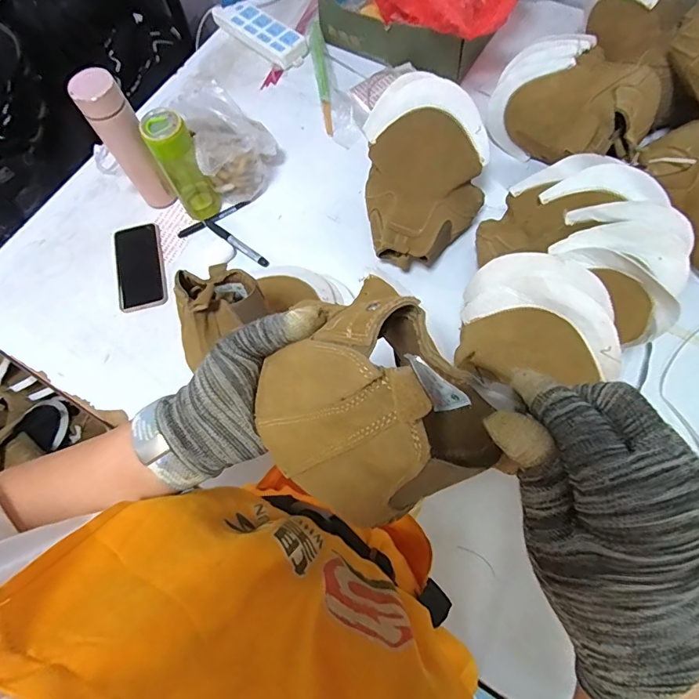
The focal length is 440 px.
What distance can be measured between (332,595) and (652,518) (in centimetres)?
20.0

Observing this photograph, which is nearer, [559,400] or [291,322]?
[559,400]

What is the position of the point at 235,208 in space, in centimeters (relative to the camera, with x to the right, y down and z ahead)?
(-21.2, -26.3, 82.2)

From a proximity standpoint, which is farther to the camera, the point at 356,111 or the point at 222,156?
the point at 356,111

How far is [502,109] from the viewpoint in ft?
2.645

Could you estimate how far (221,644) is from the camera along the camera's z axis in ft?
0.702

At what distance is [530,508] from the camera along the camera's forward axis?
200mm

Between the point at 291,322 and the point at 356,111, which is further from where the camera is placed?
the point at 356,111

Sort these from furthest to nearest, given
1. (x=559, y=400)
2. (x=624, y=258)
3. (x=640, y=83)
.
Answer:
(x=640, y=83)
(x=624, y=258)
(x=559, y=400)

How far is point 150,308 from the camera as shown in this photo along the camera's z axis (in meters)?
0.755

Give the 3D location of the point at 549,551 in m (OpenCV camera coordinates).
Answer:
(0.086, 0.087, 0.191)

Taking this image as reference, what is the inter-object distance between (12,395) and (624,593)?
1612 mm

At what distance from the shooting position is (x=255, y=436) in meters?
0.298

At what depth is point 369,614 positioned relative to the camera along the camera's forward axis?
289 millimetres

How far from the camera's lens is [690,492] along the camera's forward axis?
0.173 metres

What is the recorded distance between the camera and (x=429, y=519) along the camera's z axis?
613 mm

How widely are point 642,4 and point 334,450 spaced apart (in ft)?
3.145

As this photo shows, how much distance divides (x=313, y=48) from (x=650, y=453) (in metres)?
1.081

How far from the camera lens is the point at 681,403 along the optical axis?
2.190ft

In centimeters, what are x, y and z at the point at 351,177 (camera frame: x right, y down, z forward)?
(0.4, -32.4, 83.3)

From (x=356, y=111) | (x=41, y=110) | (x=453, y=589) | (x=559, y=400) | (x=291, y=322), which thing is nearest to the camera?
(x=559, y=400)

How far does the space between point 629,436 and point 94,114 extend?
767 mm
